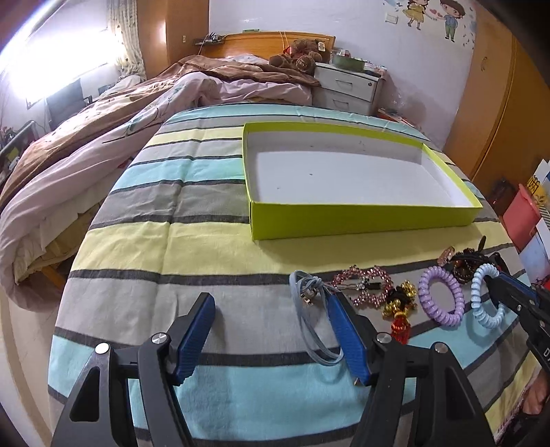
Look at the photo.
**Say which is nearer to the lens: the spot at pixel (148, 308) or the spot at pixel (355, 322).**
That would be the spot at pixel (355, 322).

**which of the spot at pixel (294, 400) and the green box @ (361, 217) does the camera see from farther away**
The green box @ (361, 217) is further away.

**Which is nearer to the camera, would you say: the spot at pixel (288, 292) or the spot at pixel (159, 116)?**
The spot at pixel (288, 292) is nearer the lens.

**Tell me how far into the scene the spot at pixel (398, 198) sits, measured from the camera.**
The depth is 0.195 metres.

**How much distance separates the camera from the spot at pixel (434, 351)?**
Its depth is about 0.058 metres.

